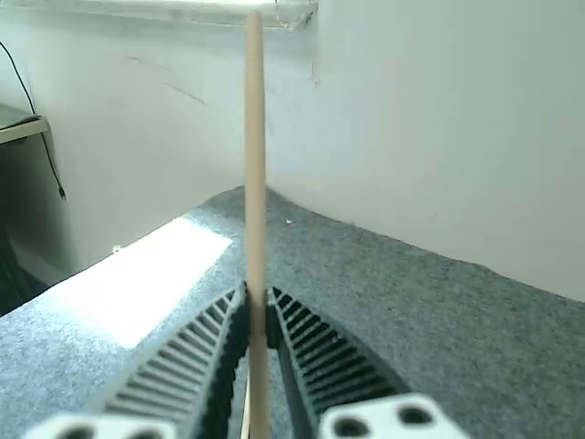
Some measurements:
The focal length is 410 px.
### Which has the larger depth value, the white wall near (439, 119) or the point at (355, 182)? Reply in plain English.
The point at (355, 182), it's more distant.

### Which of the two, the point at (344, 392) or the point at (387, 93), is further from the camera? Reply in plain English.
Probably the point at (387, 93).

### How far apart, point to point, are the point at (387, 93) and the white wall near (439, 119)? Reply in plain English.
Roughly 6.1 centimeters.

